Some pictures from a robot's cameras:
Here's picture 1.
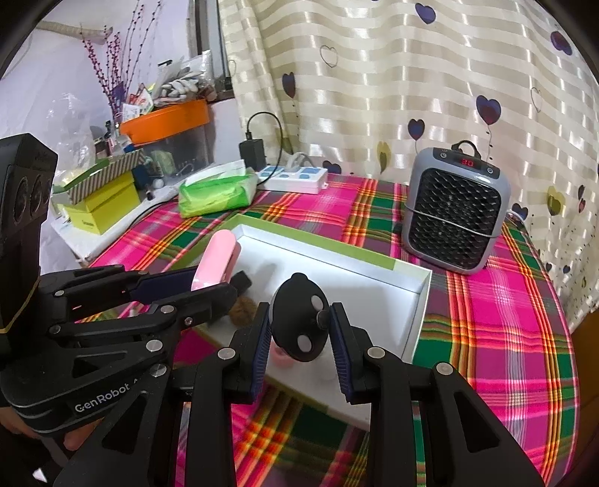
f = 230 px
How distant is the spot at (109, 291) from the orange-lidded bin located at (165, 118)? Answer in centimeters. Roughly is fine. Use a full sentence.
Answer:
distance from the orange-lidded bin located at (165, 118) to the spot at (109, 291) is roughly 52 cm
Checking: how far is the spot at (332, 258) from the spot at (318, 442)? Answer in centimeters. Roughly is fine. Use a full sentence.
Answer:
A string stretched from the spot at (332, 258) to the spot at (318, 442) would measure 18 cm.
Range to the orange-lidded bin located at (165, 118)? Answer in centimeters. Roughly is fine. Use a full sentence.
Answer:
The orange-lidded bin located at (165, 118) appears at a camera distance of 42 cm.
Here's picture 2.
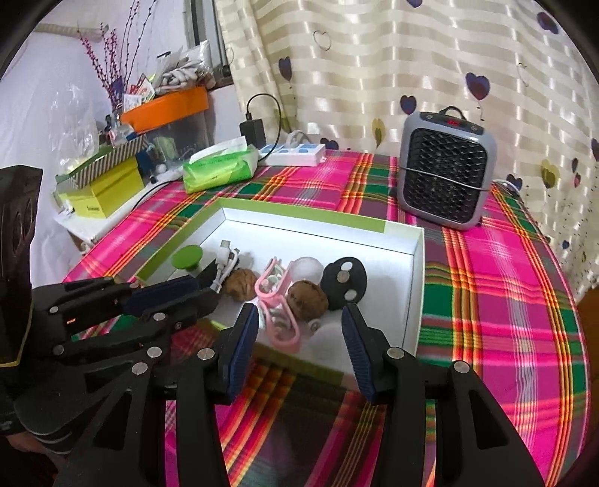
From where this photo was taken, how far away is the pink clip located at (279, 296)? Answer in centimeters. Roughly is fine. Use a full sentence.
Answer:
Relative to the camera, the pink clip located at (279, 296) sits at a depth of 18 cm.
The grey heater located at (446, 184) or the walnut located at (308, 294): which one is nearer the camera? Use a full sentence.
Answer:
The nearer to the camera, of the grey heater located at (446, 184) and the walnut located at (308, 294), is the walnut.
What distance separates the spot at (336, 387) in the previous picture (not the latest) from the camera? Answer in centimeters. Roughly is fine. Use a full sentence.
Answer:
Along the camera's viewing axis, the spot at (336, 387) in the previous picture (not the latest) is 15 cm out.
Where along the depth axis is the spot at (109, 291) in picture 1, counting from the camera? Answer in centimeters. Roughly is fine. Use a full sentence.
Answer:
Relative to the camera, the spot at (109, 291) in picture 1 sits at a depth of 11 cm.
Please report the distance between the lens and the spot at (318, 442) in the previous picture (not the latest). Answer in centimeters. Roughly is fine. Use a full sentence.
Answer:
Relative to the camera, the spot at (318, 442) in the previous picture (not the latest) sits at a depth of 12 cm.
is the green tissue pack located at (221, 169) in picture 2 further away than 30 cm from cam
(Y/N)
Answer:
Y
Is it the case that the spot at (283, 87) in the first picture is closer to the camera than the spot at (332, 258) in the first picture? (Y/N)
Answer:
N
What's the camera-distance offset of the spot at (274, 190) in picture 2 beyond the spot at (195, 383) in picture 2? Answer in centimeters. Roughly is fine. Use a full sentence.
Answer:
With the spot at (195, 383) in picture 2 set to zero depth, the spot at (274, 190) in picture 2 sits at 29 cm.
